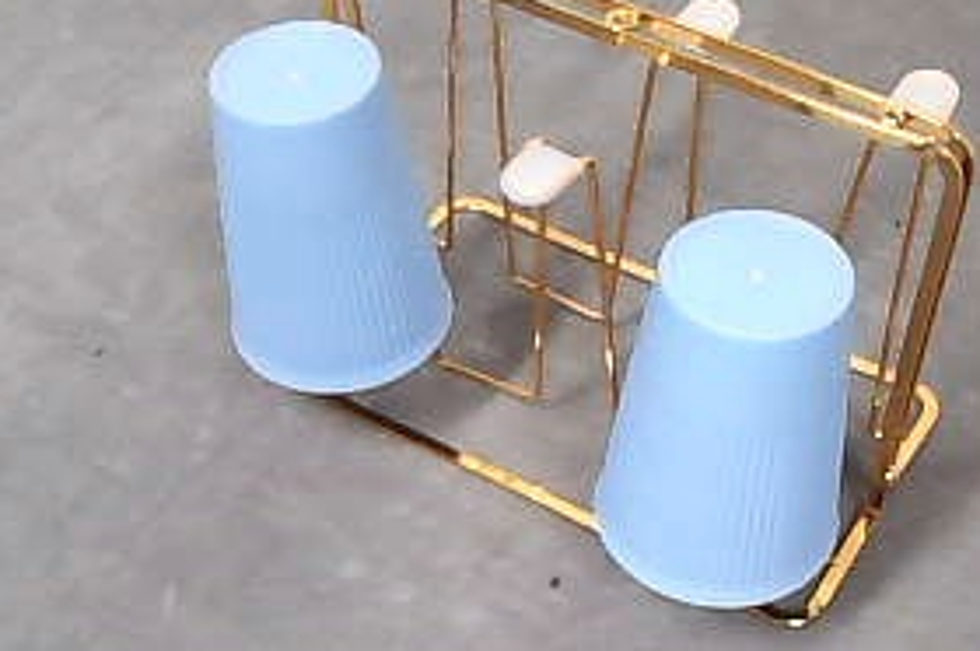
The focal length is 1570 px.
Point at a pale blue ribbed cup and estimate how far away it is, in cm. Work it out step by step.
Position in the image: (330, 250)
Endpoints: (312, 23), (348, 389)
Size in the image = √((348 - 312)² + (389 - 23)²) = 368 px
True size ≈ 12.2 cm
Depth = focal length · true size / size in the image = 1570 · 12.2 / 368 = 52.0 cm
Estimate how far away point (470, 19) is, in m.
0.76
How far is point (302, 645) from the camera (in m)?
0.55
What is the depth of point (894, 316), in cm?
57.6
